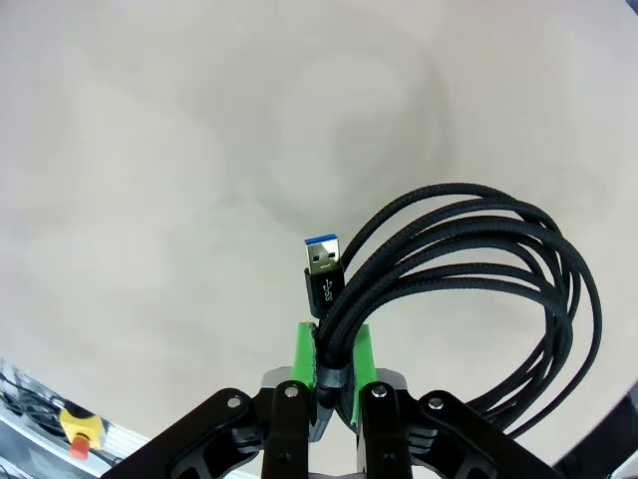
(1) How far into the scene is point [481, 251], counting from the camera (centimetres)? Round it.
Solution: Roughly 24cm from the viewpoint.
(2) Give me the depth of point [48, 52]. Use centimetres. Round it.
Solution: 18cm, roughly.
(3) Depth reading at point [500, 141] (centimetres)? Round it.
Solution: Point [500, 141] sits about 21cm away.
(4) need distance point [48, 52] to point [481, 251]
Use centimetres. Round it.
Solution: That's roughly 35cm.
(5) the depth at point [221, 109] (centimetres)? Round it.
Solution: About 20cm from the camera.
